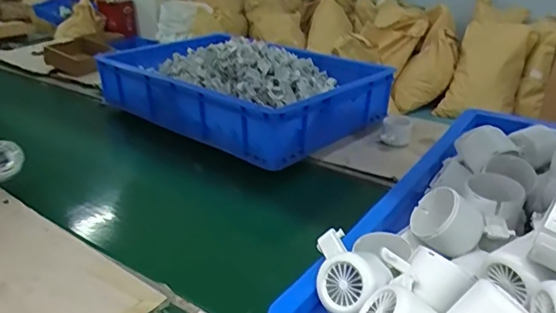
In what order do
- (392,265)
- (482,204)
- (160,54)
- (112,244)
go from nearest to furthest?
(392,265)
(482,204)
(160,54)
(112,244)

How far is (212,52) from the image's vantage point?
108.3cm

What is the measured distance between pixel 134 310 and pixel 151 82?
1.613 feet

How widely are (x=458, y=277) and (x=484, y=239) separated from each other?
7.9 cm

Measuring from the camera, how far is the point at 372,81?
1014mm

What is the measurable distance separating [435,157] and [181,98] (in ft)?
1.650

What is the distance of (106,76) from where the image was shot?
39.40 inches

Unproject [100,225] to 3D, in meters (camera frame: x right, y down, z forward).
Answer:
(-0.607, 0.236, 1.679)

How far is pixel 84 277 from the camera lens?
2.011ft

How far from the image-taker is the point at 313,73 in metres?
1.091

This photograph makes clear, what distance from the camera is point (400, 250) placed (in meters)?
0.493

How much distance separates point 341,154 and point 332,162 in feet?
0.115

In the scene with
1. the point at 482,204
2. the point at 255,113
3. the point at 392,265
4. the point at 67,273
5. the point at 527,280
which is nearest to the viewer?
the point at 527,280

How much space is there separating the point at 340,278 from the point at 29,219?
0.586 m

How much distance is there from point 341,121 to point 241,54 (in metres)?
0.253

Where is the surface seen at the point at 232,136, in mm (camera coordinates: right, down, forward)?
(-83, -36, 902)

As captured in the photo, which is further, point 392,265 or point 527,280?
point 392,265

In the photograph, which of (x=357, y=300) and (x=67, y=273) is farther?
(x=67, y=273)

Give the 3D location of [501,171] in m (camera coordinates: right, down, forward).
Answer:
(0.261, 0.017, 0.575)

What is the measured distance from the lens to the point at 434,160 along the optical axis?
66.5cm

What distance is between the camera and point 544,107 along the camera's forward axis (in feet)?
8.298

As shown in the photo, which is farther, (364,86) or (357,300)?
(364,86)

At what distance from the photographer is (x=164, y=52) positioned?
1189mm
